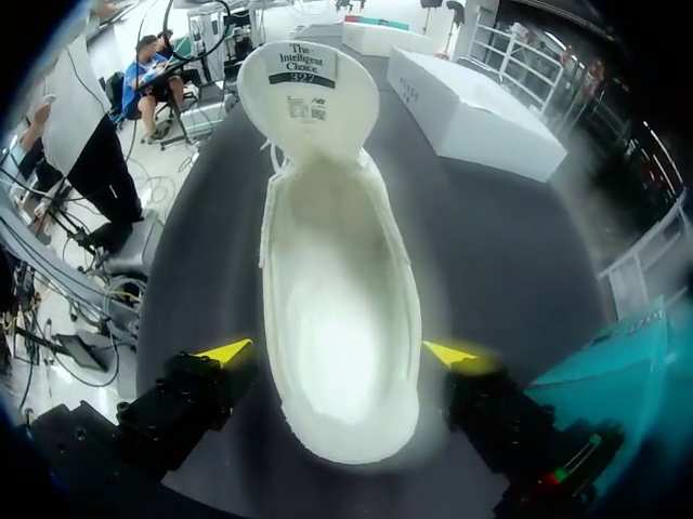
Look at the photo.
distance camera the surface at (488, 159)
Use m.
0.289 m.
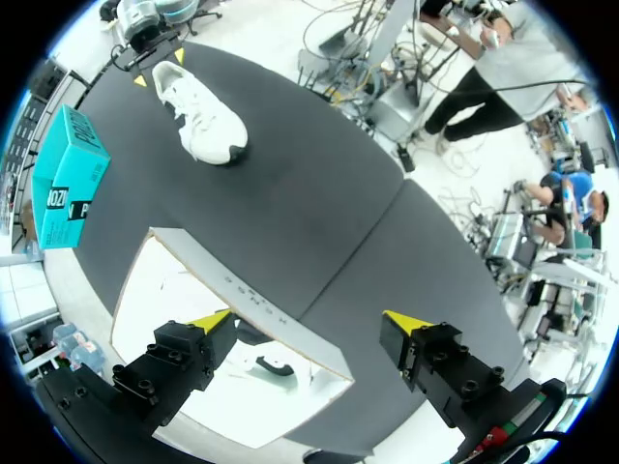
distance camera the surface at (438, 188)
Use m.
1.182 m.
